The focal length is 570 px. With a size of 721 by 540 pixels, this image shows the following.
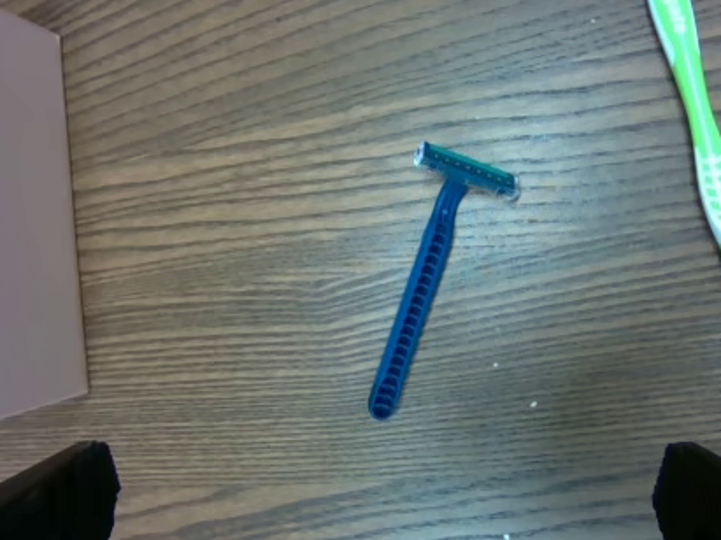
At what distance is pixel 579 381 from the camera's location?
0.225 meters

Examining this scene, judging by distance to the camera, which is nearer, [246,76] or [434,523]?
[434,523]

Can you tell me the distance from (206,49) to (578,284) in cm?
20.2

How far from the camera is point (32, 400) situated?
253 millimetres

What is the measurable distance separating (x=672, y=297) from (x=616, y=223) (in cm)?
3.5

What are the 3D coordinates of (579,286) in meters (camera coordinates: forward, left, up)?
(0.224, -0.088, -0.007)

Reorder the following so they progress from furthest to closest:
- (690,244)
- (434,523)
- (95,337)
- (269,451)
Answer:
(95,337) → (269,451) → (434,523) → (690,244)

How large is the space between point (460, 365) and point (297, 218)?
0.098 metres

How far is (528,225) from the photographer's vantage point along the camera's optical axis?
0.230 m

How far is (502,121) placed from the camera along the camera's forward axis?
233mm

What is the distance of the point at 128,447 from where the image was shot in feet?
0.944

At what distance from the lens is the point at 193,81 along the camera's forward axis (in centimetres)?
27.6

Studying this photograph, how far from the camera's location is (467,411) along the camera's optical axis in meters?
0.238

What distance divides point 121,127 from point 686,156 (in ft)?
0.845

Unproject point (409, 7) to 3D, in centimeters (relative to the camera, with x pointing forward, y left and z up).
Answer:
(24.5, -2.1, 11.4)

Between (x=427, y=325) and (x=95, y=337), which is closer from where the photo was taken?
(x=427, y=325)

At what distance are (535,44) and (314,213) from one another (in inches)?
4.61

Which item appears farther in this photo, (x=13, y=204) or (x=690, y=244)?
(x=13, y=204)

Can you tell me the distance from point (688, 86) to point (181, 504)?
0.286 metres

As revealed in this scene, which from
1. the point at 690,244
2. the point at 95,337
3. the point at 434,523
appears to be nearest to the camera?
the point at 690,244

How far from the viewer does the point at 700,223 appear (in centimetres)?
21.1

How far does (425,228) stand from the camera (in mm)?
242

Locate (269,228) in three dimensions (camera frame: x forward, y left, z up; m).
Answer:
(0.264, 0.042, 0.019)
